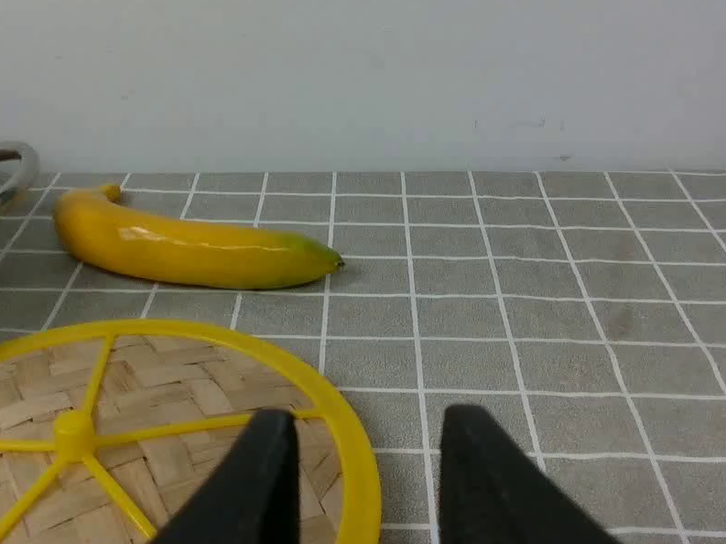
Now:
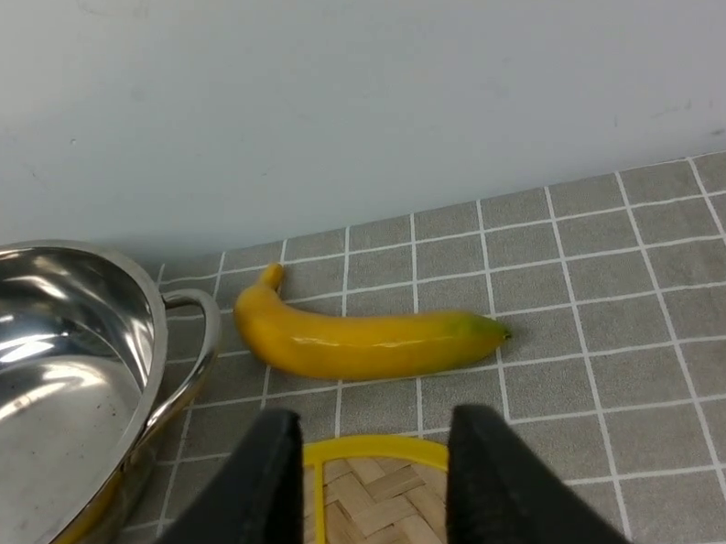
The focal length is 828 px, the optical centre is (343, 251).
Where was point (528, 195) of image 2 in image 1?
[384, 175]
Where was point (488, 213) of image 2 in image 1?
[342, 183]
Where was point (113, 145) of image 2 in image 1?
out of view
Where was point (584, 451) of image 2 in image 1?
[395, 366]
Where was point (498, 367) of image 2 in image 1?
[324, 295]
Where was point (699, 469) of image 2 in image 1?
[505, 392]
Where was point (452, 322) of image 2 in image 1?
[288, 237]
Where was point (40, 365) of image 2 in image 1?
out of view
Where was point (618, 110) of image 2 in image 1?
[480, 108]
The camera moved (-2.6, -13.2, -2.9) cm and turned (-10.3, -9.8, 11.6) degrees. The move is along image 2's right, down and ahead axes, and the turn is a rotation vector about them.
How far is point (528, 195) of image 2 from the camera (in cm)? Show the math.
Same point in image 1: (384, 175)
Lens distortion: small
Without the rotation = (384, 175) rotated by (10.3, 9.8, -11.6) degrees = (499, -4)
Shift in y = -4 - 195 = -199 px
Pixels from centre = -4 - 251 = -255 px
Depth = (focal length * move down - pixels from centre * move ahead) / shift = (828 * (-13.2) - (-255) * (-2.9)) / (-199) = (-10929.6 - 739.5) / (-199) = -11669.1 / (-199) = 58.6 cm
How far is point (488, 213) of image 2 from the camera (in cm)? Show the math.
Same point in image 1: (342, 183)
Lens distortion: small
Without the rotation = (342, 183) rotated by (10.3, 9.8, -11.6) degrees = (457, 15)
Shift in y = 15 - 213 = -198 px
Pixels from centre = 15 - 251 = -236 px
Depth = (focal length * move down - pixels from centre * move ahead) / shift = (828 * (-13.2) - (-236) * (-2.9)) / (-198) = (-10929.6 - 684.4) / (-198) = -11614 / (-198) = 58.7 cm
